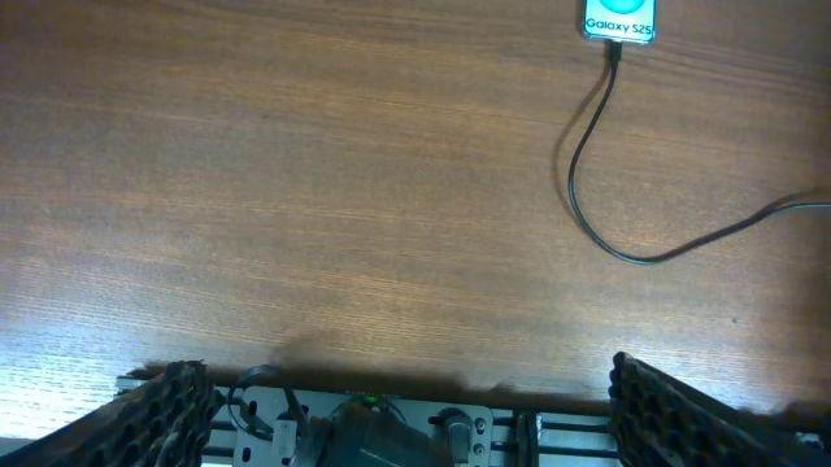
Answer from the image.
What lateral offset separates the phone seen at (618, 20) from the gripper's fingertips?
Answer: right by 19.4 cm
Measured only along the gripper's pointing direction, how far away from the fingertips is the phone seen at (618, 20)?
Answer: 38.1 cm
Homework: given the wrist camera view, must the robot's hand move up or down to point directly at the phone seen at (618, 20)?
Answer: up
